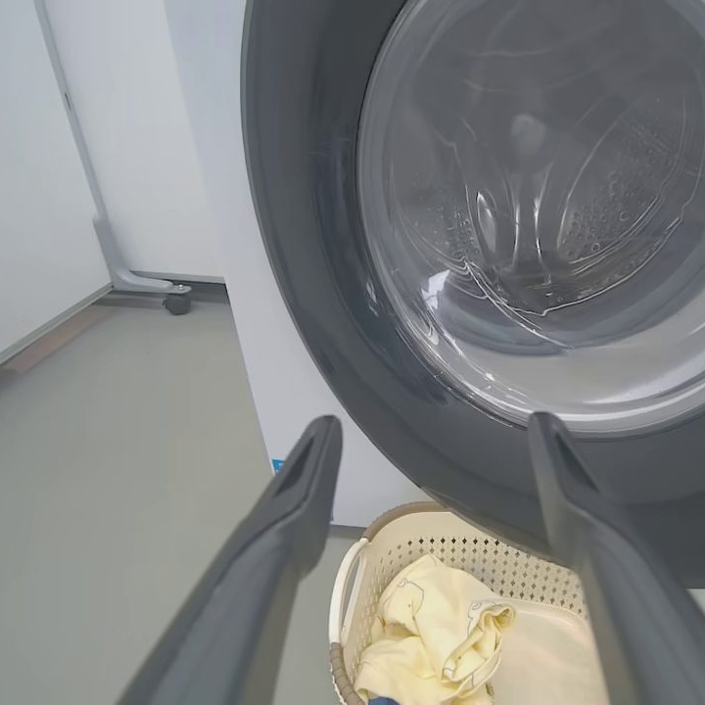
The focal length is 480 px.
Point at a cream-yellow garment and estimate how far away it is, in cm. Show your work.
Pixel: (437, 634)
Opposite edges: (374, 621), (500, 656)
Apparent span = √((500 - 374)² + (656 - 621)²) = 131 px
True span ≈ 12.8 cm
Distance from the camera = focal length · true span / apparent span = 480 · 12.8 / 131 = 46.9 cm
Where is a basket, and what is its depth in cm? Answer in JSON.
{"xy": [549, 662], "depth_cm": 52.3}
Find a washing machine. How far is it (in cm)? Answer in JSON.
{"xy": [663, 218], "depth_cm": 42.2}
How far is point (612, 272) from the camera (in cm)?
46.0
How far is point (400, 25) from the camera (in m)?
0.355
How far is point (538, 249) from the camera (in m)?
0.468
